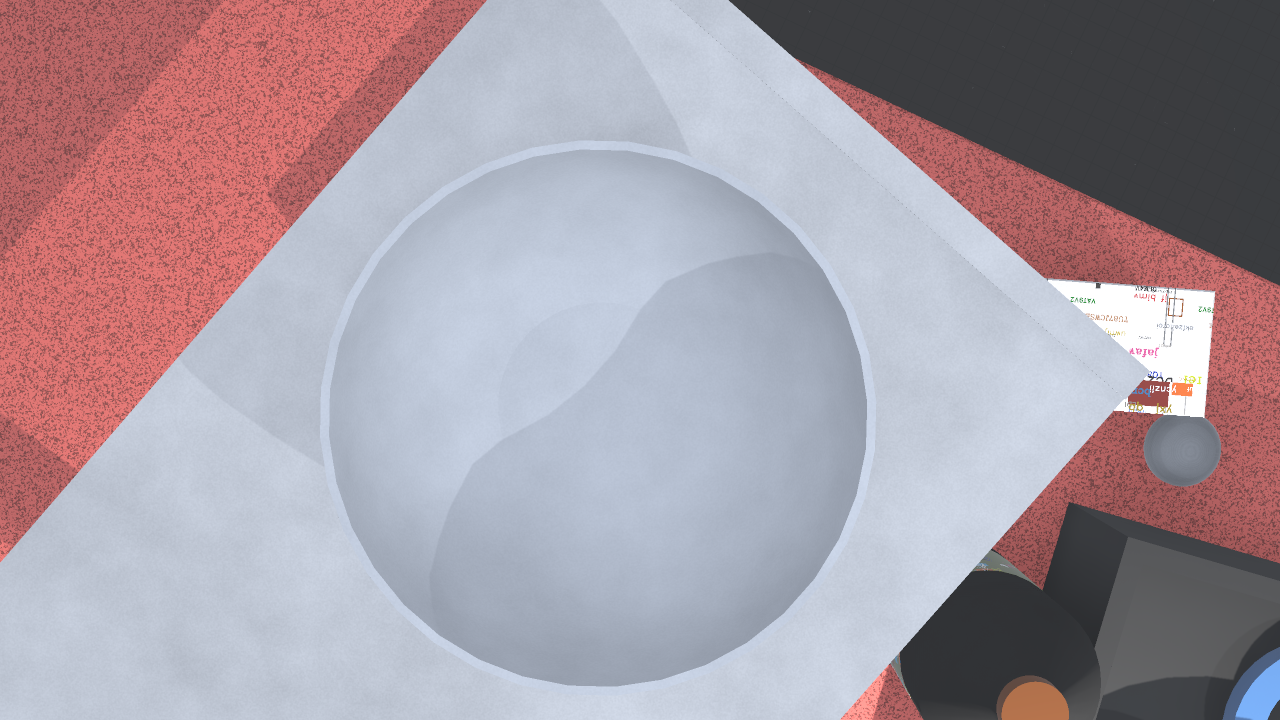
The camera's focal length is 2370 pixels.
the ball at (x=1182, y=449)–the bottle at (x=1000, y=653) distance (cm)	28
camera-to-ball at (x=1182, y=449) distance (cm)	132
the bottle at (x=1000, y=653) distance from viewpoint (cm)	109
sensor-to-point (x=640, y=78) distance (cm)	85
